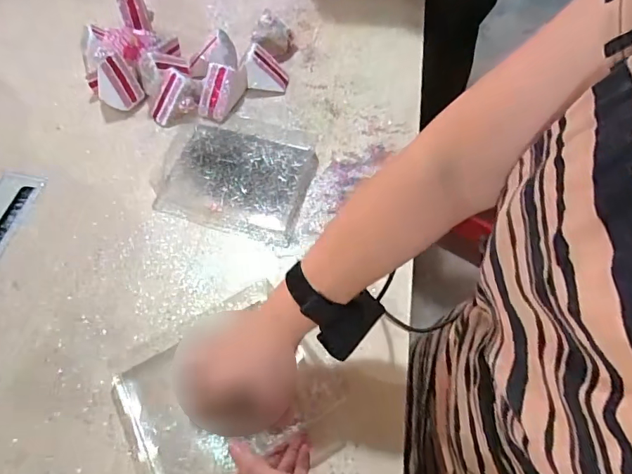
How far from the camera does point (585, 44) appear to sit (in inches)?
10.18

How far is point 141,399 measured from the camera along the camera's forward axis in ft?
1.591

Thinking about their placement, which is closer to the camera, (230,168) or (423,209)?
(423,209)

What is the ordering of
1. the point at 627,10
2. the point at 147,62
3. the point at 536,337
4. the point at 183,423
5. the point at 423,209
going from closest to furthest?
1. the point at 627,10
2. the point at 536,337
3. the point at 423,209
4. the point at 183,423
5. the point at 147,62

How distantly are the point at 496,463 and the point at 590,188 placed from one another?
0.237m

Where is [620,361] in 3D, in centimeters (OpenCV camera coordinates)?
(12.1, 4.9, 20.3)

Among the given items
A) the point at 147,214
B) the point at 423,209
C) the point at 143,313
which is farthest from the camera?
the point at 147,214

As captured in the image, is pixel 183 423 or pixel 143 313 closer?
pixel 183 423

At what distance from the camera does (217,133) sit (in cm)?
69.9

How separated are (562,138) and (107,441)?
1.621ft

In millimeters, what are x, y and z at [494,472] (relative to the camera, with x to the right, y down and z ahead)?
(131, 177, 368)

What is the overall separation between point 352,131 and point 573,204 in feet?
1.766

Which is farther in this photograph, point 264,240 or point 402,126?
point 402,126

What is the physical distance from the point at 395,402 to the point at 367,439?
5.0cm

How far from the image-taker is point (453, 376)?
0.461 m

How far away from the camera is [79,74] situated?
30.46 inches

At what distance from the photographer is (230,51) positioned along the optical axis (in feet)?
2.460

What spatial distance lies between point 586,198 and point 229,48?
0.672 metres

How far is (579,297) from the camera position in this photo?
0.222 meters

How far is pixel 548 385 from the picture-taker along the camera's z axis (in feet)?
0.808

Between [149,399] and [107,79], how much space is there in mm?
499

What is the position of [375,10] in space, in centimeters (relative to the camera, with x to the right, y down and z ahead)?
(11.7, -46.9, 91.7)

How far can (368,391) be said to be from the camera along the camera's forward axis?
0.521 metres
